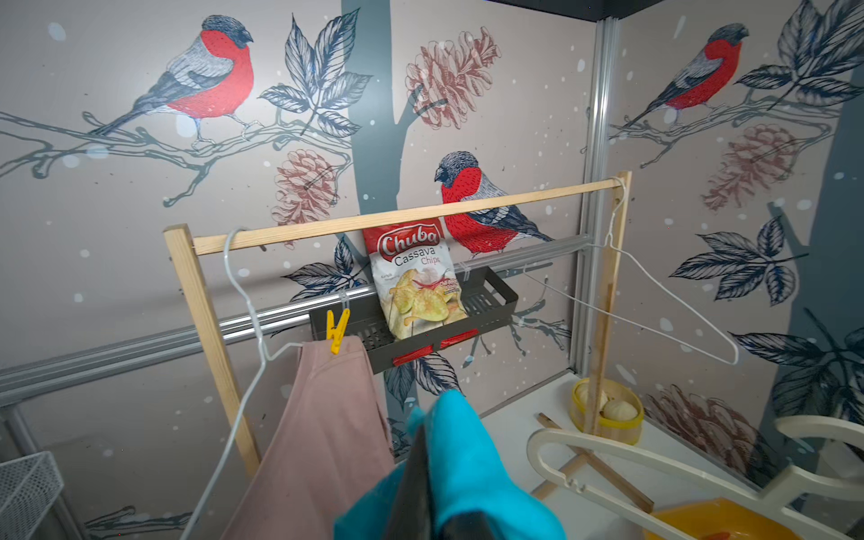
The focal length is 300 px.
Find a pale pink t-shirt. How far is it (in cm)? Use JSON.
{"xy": [328, 458], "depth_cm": 33.2}
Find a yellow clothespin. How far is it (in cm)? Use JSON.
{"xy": [334, 330], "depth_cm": 38.6}
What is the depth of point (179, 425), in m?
0.535
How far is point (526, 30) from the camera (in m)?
0.683
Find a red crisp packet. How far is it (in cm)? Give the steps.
Position in the image: (418, 287)
Endpoints: (376, 286), (452, 264)
Apparent size = sqrt((452 - 376)^2 + (286 - 264)^2) = 79 px
Actual size ≈ 15.9 cm
Distance from the camera = focal length * actual size / apparent size = 300 * 15.9 / 79 = 60.4 cm
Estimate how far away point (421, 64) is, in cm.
59.9
